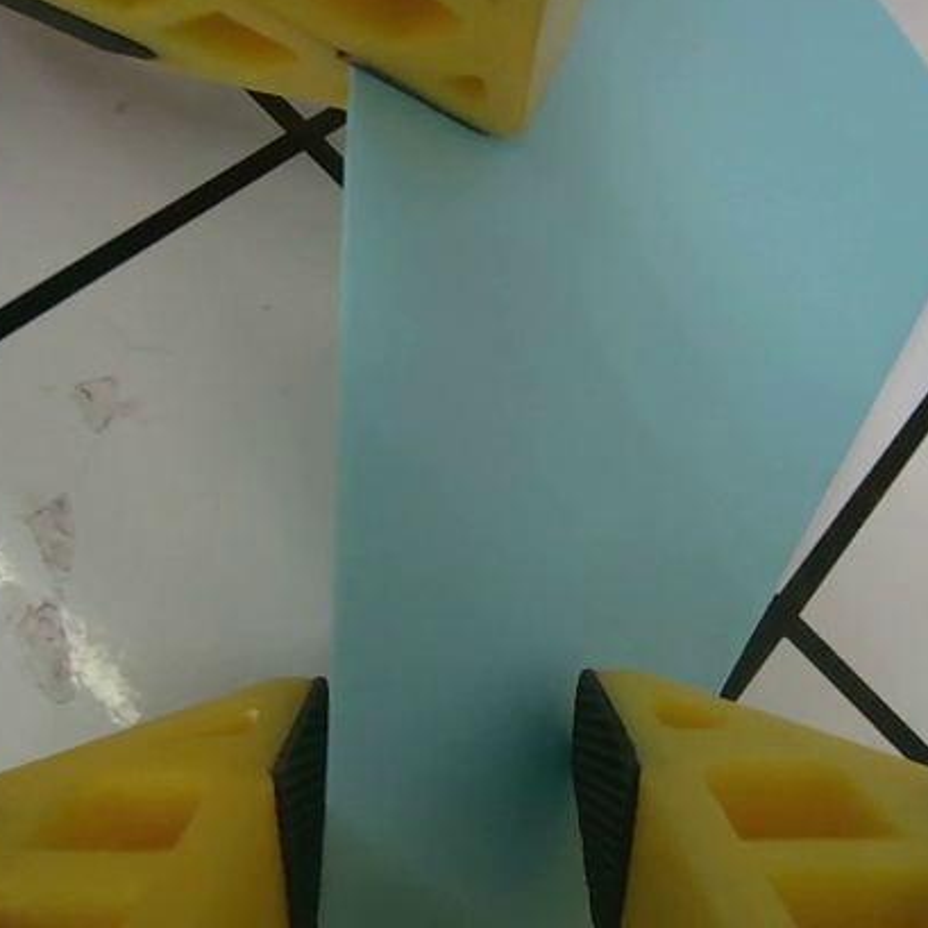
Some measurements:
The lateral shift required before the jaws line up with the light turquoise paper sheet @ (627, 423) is 22 millimeters to the right.
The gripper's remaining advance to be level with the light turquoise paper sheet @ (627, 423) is 31 millimeters.
